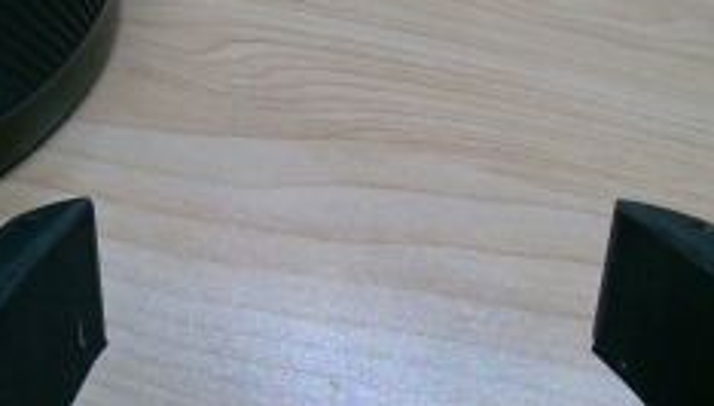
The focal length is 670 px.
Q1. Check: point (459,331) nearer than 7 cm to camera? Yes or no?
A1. no

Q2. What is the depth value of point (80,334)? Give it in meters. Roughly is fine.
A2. Looks like 0.09 m.

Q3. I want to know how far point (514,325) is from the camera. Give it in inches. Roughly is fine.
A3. Somewhere near 6 in.

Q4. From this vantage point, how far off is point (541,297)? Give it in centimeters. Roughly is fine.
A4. 16 cm.

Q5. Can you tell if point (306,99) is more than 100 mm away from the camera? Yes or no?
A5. yes

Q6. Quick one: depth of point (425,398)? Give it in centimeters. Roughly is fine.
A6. Roughly 14 cm from the viewpoint.

